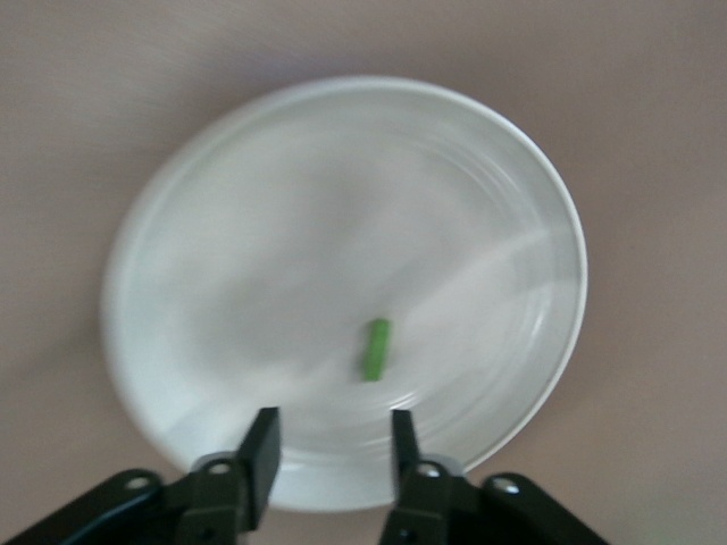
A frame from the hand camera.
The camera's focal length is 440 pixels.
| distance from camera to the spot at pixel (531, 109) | 186 millimeters |
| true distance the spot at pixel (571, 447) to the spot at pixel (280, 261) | 216 millimeters |
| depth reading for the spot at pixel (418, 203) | 189 millimeters |
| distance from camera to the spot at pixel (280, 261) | 188 millimeters |
